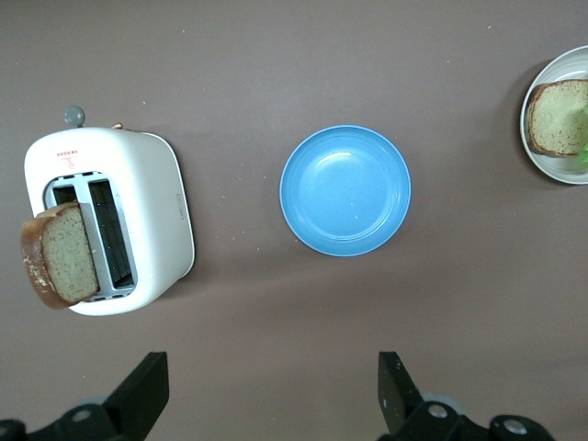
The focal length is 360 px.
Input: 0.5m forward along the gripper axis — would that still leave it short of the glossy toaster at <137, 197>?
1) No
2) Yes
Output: 1
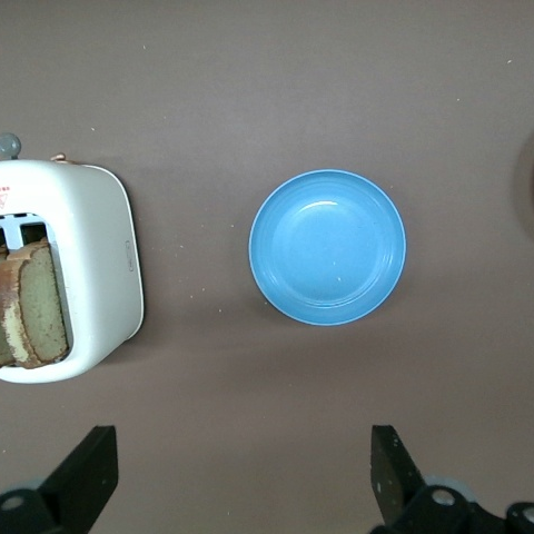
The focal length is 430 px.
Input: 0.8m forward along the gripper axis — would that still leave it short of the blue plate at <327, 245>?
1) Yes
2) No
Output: 2
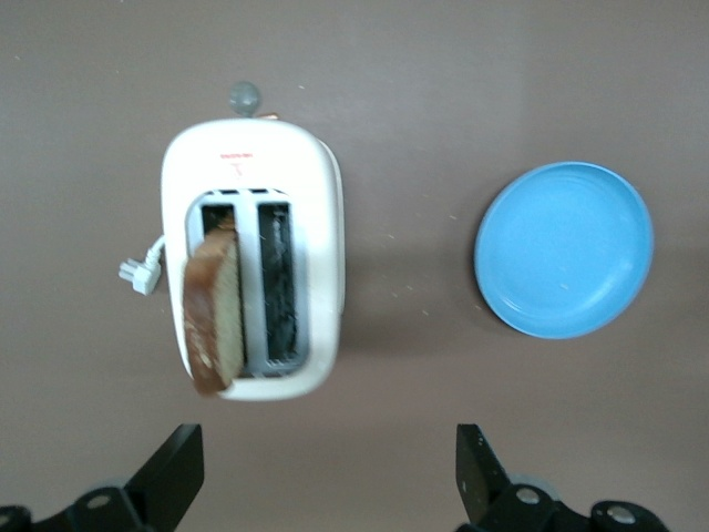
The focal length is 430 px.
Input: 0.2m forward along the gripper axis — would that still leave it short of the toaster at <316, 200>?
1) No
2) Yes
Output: 1
